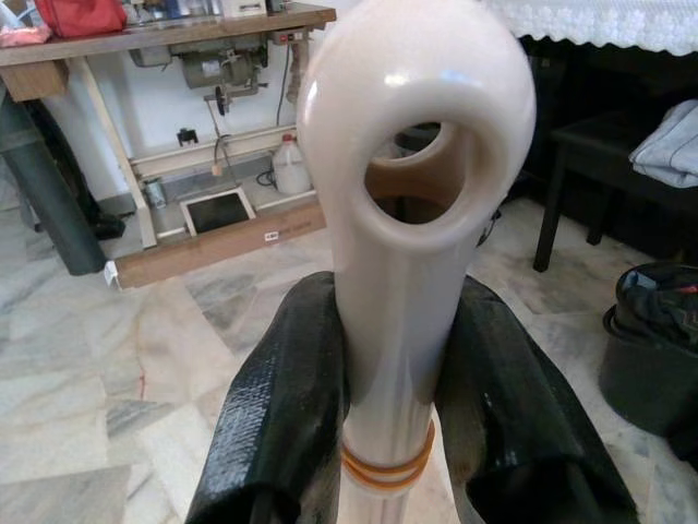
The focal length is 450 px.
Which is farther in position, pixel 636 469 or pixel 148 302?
pixel 148 302

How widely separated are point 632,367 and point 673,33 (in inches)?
26.27

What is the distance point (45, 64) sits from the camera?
3.627ft

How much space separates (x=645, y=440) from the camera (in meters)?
0.887

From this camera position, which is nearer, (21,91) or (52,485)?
(52,485)

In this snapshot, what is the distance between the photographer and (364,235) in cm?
6.3

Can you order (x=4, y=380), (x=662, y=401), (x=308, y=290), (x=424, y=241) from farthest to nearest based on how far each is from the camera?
(x=4, y=380)
(x=662, y=401)
(x=308, y=290)
(x=424, y=241)

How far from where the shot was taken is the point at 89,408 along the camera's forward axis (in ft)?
3.285

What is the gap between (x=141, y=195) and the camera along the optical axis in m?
1.564

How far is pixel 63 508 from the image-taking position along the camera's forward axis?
0.844 m

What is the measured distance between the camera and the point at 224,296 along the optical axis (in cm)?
128.1

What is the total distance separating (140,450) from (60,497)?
15.3 centimetres

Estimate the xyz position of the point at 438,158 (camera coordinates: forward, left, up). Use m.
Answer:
(0.061, -0.012, 0.014)

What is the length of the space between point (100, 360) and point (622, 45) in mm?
1425

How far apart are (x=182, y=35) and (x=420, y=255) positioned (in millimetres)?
1380

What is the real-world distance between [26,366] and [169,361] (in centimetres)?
36.8

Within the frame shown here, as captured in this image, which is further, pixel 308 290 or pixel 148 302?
pixel 148 302

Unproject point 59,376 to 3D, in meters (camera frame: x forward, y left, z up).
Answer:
(1.079, 0.717, -0.283)

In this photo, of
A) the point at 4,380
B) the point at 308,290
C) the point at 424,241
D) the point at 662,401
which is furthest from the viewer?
the point at 4,380

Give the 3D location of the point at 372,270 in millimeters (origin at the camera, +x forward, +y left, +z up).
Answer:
(65, -3, -1)

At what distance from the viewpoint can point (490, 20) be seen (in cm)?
6.3

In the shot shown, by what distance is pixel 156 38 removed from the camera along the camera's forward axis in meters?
1.181
